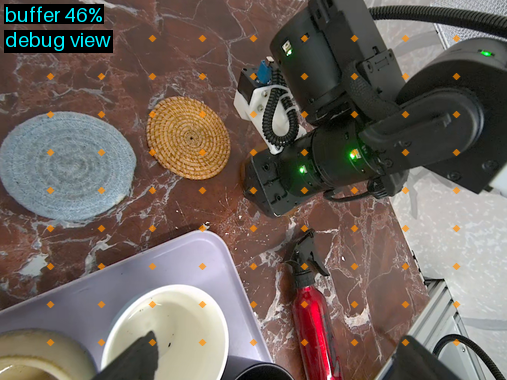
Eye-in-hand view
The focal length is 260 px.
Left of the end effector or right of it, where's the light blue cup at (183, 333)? left
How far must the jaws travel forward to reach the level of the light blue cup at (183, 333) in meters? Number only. 0.115
